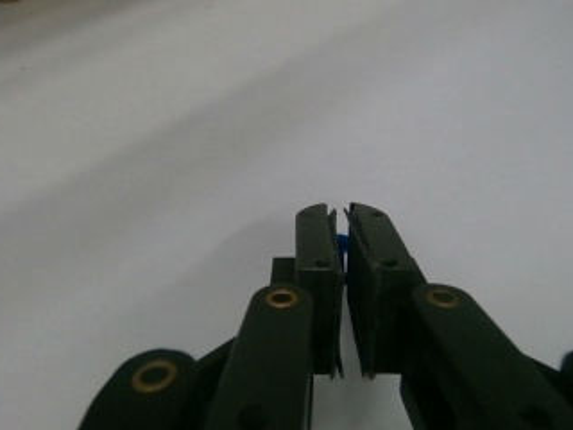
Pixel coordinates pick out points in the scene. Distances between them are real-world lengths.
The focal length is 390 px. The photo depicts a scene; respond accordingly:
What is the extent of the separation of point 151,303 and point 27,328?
0.035 meters

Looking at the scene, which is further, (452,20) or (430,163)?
(452,20)

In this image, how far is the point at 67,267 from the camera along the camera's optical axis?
0.120 metres

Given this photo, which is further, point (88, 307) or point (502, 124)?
point (502, 124)

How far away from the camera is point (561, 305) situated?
111mm

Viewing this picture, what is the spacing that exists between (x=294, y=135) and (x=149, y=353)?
0.329ft

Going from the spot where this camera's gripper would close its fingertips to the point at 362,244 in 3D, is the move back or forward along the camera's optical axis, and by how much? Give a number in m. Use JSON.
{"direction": "back", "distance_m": 0.027}

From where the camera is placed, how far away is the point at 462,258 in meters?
0.119

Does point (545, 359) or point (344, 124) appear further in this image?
point (344, 124)

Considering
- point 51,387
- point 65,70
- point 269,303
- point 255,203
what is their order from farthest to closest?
point 65,70 > point 255,203 > point 51,387 > point 269,303

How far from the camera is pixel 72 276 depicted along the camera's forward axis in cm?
11.9

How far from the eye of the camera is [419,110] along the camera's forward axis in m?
0.149

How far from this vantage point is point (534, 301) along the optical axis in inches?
4.41

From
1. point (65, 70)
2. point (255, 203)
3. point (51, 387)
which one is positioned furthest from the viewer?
point (65, 70)

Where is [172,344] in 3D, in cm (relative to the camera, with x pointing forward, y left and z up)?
(10.9, 3.1, -3.6)

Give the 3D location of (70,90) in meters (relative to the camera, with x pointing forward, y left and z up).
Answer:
(0.157, 0.086, 0.050)

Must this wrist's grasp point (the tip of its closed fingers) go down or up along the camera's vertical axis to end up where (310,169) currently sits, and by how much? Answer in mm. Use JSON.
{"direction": "up", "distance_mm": 24}

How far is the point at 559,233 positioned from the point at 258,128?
4.27 inches

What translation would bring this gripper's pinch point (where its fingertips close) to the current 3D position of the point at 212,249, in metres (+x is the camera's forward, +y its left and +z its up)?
(0.009, 0.036, -0.003)

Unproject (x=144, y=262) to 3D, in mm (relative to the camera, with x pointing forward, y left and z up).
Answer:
(121, 44, -15)

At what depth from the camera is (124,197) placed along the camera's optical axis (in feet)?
0.433

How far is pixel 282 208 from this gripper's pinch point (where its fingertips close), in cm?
2.3

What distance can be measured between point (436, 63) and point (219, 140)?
0.317ft

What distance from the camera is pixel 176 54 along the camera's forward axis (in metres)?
0.166

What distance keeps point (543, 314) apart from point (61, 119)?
0.582 ft

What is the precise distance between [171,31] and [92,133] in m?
0.062

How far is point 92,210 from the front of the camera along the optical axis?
13.0cm
